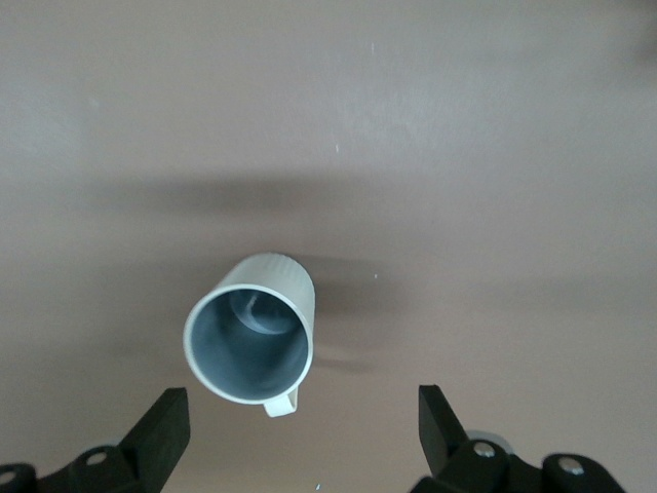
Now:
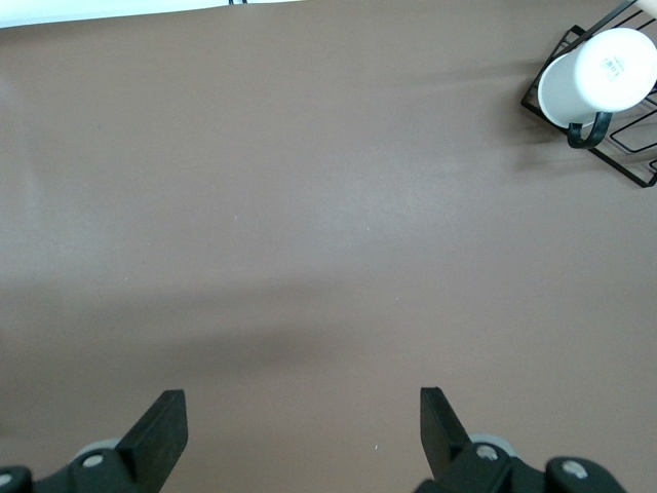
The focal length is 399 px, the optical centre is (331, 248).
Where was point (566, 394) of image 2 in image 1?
[617, 448]
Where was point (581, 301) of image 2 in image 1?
out of view
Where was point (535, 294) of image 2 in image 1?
[607, 295]
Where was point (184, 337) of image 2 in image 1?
[10, 309]
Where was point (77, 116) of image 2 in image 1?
out of view
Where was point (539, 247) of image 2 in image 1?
[635, 216]
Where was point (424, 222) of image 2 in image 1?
[437, 150]
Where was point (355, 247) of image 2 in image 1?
[306, 184]
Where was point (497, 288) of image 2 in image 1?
[545, 279]
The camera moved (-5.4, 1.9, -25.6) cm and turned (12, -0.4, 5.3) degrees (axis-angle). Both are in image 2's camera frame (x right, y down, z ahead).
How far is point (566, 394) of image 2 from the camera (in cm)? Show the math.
Same point in image 1: (617, 448)
Lens distortion: small
Without the rotation = (617, 448) rotated by (-12, 0.4, -5.3) degrees = (684, 535)
Disparity in y = 535 - 394 = 141 px
Pixels from centre = 535 - 248 = 287 px
Depth = (focal length × move down - pixels from centre × move ahead) / disparity = (399 × 1.9 - 287 × (-25.6)) / 141 = (758.1 - (-7347.2)) / 141 = 8105.3 / 141 = 57.5 cm
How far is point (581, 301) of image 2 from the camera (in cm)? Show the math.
Same point in image 1: out of view, so can't triangulate
Depth by eye ≈ 57.5 cm
